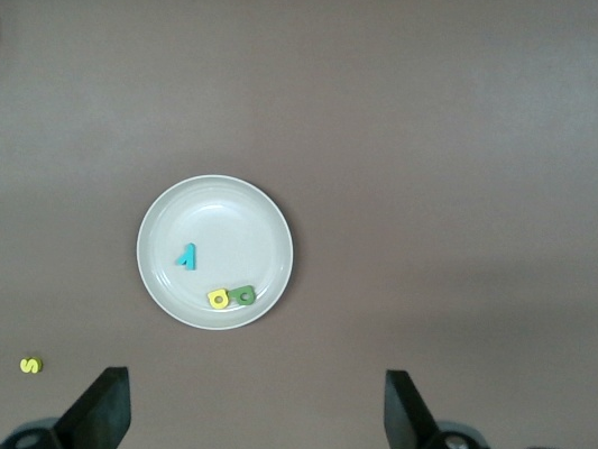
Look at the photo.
Need depth of the point at 432,18 from the camera. (Unit: cm) Answer: 53.5 cm.
What is the depth value of the point at 582,271? (Unit: cm) Answer: 56.7 cm.
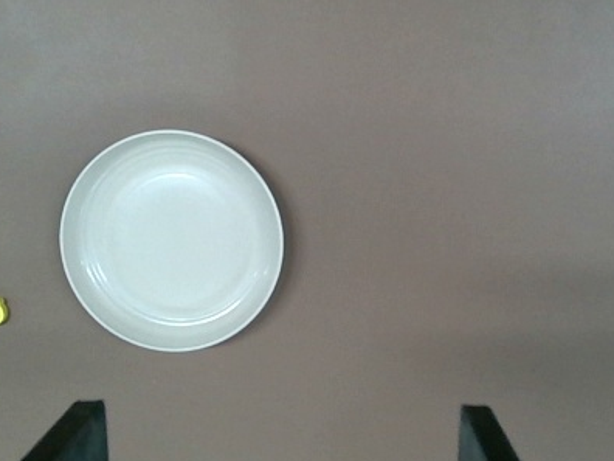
Need depth of the point at 194,41 from the camera. (Unit: cm) Answer: 52.9 cm.
What is the depth value of the point at 219,395? (Unit: cm) Answer: 58.1 cm.
